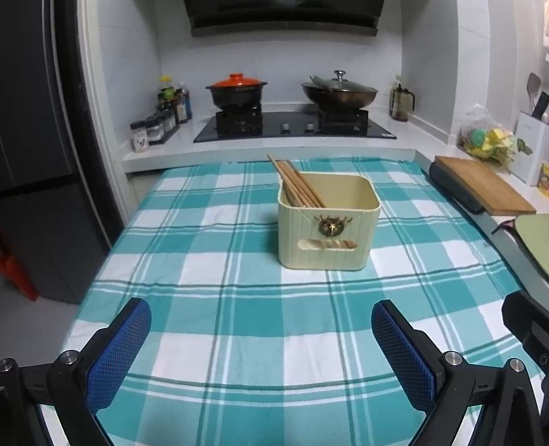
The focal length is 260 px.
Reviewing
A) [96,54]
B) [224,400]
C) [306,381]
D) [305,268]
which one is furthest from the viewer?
[96,54]

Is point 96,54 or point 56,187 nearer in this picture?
point 96,54

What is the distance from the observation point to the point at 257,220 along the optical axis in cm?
56.4

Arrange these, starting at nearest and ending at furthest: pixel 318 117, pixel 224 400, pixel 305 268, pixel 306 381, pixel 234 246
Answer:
1. pixel 224 400
2. pixel 306 381
3. pixel 305 268
4. pixel 234 246
5. pixel 318 117

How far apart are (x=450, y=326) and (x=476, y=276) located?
0.151 m

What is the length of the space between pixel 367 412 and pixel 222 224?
44.6 centimetres

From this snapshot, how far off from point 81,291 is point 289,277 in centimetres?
128.3

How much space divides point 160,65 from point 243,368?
4.374 ft

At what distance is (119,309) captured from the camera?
0.363 metres

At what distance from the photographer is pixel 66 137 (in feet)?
2.137

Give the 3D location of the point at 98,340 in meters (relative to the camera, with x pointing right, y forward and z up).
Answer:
(-0.060, 0.070, -0.041)

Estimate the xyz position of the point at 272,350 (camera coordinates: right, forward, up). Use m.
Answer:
(-0.001, 0.320, -0.168)

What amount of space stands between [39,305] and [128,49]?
62.51 inches

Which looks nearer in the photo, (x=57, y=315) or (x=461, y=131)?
(x=461, y=131)

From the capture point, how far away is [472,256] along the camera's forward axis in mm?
440

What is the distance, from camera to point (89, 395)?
5.1cm

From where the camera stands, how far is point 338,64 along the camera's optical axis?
1131mm

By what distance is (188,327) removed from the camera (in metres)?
0.348

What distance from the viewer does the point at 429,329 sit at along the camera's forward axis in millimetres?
325

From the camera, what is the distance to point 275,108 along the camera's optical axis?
4.065 feet

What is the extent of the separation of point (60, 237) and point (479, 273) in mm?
1442

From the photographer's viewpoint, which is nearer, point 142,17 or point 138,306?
point 138,306

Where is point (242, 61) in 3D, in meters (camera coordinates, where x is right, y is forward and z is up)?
(-0.145, 1.113, 0.790)
